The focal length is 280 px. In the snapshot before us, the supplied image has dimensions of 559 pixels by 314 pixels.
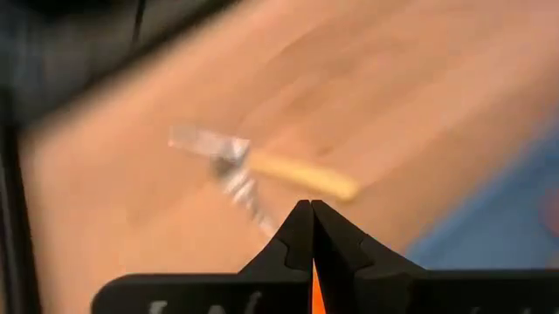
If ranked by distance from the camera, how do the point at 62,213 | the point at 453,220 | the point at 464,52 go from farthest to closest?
1. the point at 62,213
2. the point at 464,52
3. the point at 453,220

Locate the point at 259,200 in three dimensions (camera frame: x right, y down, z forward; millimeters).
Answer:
(-21, 38, 269)

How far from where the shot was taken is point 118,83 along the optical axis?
0.371m

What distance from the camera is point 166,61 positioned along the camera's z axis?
363 mm

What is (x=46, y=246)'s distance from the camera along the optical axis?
0.308 m

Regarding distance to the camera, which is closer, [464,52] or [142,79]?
[464,52]

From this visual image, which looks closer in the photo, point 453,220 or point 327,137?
point 453,220

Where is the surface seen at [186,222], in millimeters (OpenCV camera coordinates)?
(-94, 62, 279)

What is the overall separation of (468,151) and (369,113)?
0.296ft

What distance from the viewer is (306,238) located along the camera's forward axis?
0.239ft

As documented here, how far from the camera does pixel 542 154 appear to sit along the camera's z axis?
0.225m

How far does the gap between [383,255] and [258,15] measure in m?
0.360

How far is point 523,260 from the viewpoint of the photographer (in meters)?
0.204

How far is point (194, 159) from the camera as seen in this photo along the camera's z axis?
30.2 cm

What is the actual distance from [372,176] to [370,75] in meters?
0.109

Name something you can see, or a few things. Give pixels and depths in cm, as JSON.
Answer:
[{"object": "fork", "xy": [244, 188], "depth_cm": 27.6}, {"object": "knife", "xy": [288, 170], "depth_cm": 26.7}]

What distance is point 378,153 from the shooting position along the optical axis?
259 mm

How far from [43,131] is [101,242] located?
188mm
